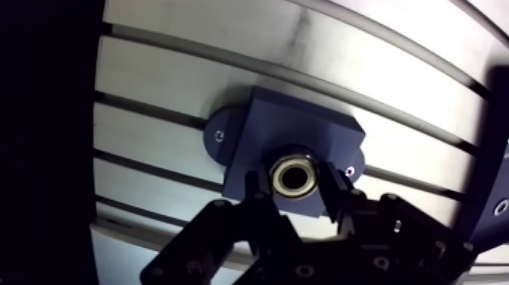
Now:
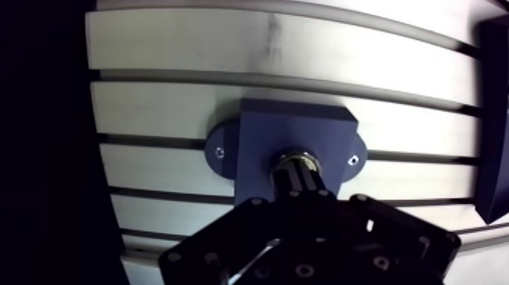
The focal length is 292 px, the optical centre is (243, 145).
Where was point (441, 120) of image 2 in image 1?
[439, 150]
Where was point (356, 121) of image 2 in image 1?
[363, 133]
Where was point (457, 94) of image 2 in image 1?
[460, 129]
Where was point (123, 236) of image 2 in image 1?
[97, 203]
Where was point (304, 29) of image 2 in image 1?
[332, 31]
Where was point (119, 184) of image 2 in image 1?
[105, 148]
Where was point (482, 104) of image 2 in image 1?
[480, 144]
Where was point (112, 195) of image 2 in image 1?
[95, 159]
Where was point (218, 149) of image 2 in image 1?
[218, 132]
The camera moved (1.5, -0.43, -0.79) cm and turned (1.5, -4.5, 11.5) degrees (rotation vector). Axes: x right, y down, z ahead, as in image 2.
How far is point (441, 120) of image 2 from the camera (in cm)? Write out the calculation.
Match in image 1: (439, 150)
Lens distortion: too large to triangulate
Depth by eye ≈ 19.9 cm
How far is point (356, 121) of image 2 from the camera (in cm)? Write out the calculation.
Match in image 1: (363, 133)
Lens distortion: too large to triangulate
Depth by eye ≈ 17.4 cm
